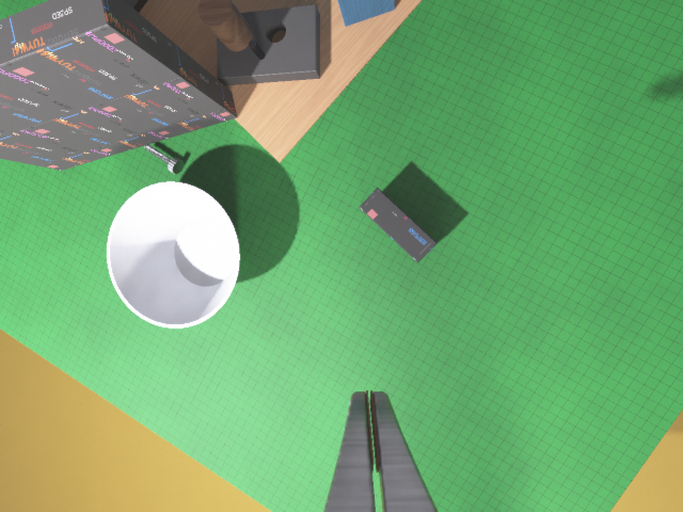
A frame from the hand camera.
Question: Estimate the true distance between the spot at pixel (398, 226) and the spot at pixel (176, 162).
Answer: About 21.0 cm.

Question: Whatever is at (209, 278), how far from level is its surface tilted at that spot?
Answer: About 0°.

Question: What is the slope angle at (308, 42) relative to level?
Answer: About 0°.

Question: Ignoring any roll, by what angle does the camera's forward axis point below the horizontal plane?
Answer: About 80°.

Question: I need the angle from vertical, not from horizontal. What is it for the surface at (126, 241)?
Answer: About 25°.

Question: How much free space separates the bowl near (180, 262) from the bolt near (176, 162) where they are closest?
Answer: About 3.5 cm.

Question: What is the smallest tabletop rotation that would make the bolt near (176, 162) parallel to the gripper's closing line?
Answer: About 33°.

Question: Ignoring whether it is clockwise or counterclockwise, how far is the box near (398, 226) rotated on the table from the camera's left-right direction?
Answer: About 43°.

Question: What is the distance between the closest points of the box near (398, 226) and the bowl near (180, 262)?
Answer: About 9.7 cm.

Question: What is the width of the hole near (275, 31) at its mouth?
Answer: About 1.8 cm.

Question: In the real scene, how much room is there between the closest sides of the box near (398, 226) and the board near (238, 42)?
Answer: About 11.2 cm.

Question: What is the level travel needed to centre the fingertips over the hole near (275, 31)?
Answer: About 24.5 cm.

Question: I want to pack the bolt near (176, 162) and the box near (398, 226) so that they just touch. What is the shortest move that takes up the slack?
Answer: About 17.4 cm.

